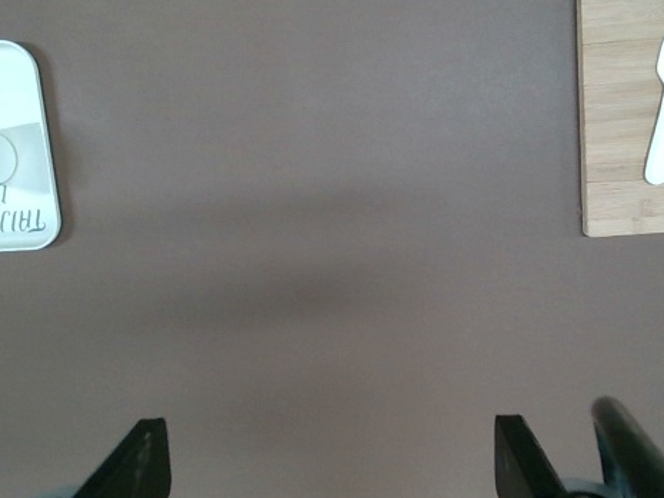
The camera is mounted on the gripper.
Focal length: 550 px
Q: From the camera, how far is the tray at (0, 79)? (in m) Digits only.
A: 0.59
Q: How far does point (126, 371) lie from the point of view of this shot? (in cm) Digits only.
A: 65
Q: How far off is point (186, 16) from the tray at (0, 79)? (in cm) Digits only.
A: 21
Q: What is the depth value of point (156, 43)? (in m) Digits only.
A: 0.57
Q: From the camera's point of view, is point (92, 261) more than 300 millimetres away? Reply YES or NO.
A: YES
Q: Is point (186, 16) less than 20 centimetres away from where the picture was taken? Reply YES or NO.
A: NO
